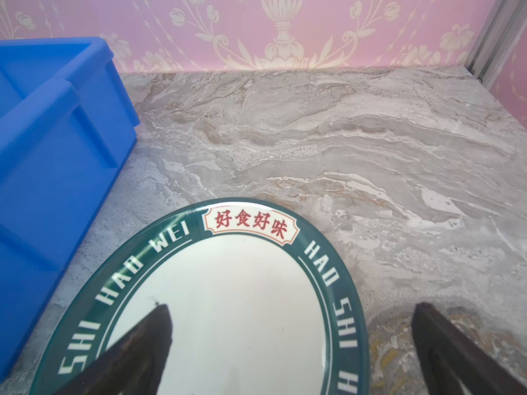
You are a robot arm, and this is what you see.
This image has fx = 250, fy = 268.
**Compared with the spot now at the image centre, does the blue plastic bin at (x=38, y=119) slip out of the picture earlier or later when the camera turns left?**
Later.

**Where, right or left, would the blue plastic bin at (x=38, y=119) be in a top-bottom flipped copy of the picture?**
Left.

